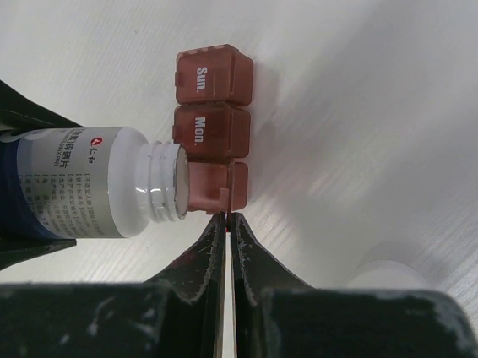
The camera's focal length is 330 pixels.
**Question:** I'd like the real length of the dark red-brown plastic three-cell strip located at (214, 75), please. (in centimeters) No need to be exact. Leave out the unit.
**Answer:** 9

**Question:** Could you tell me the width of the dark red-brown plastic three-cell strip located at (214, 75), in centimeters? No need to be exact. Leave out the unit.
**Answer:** 4

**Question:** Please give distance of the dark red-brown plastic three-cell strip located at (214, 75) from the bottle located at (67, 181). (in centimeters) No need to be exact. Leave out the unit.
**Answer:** 9

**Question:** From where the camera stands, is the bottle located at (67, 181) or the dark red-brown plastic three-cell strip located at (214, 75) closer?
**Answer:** bottle

